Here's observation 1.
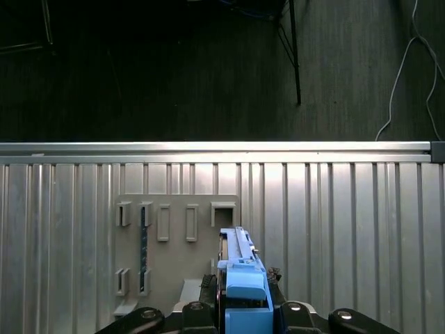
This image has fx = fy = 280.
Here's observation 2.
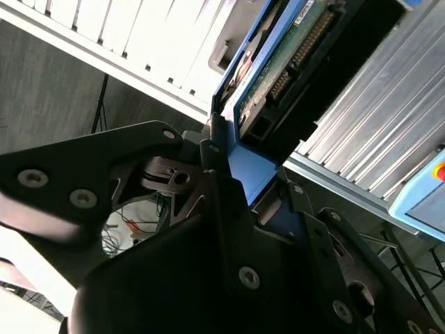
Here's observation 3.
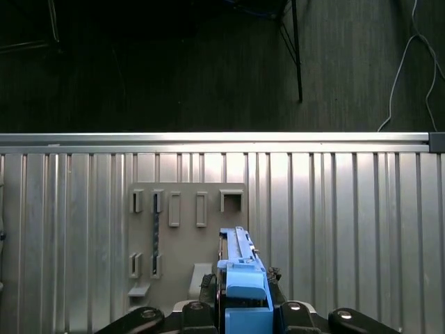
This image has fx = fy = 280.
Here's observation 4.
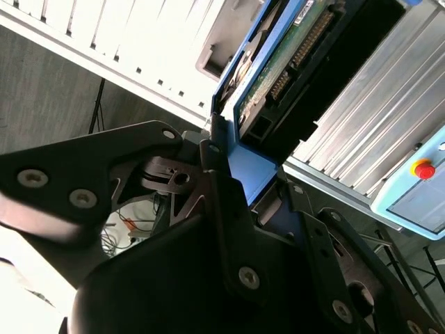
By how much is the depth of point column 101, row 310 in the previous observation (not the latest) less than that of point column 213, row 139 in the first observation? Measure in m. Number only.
0.777

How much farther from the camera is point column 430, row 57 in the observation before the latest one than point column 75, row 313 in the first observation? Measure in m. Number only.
0.843

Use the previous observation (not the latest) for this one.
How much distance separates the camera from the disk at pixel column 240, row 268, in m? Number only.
0.139

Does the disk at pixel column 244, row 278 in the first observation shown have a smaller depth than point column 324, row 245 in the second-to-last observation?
Yes.

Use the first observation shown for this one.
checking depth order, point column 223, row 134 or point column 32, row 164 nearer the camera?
point column 32, row 164

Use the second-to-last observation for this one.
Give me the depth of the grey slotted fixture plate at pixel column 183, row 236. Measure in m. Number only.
0.475

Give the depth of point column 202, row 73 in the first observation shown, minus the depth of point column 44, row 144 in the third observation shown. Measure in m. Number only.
0.787

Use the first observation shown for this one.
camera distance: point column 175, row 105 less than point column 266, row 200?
No.

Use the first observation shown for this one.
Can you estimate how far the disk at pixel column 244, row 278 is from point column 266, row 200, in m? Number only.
0.347

